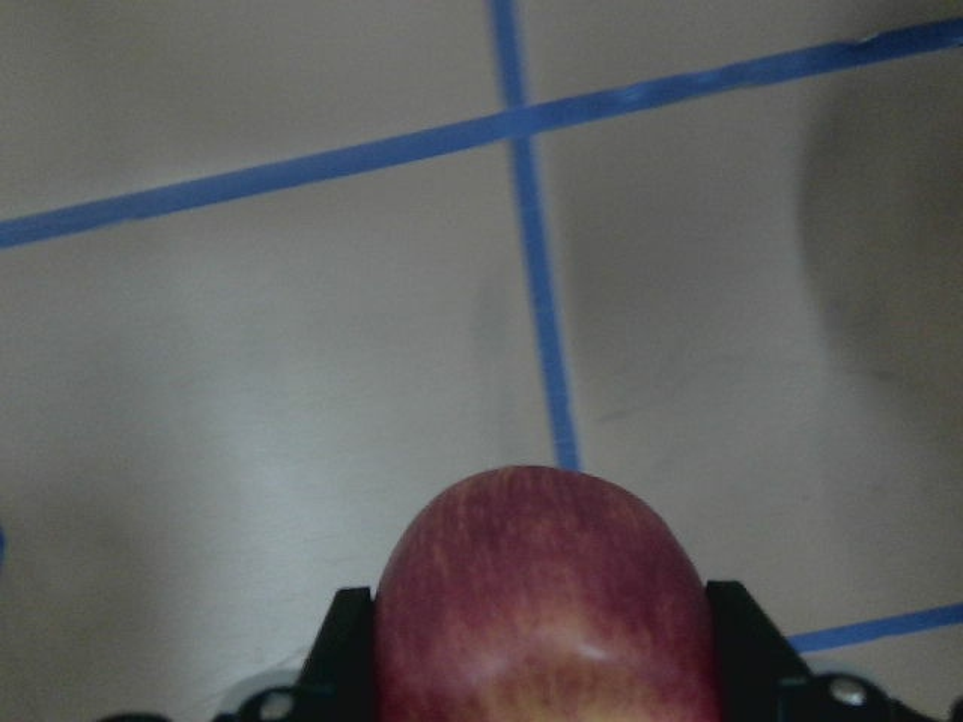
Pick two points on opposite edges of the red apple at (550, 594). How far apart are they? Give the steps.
Actual size ≈ 6.6 cm
Edge pixels: (378, 594), (703, 594)
Size in the image = 703 - 378 = 325 px
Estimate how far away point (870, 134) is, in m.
0.261
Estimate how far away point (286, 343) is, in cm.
27.6
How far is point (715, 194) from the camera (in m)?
0.266
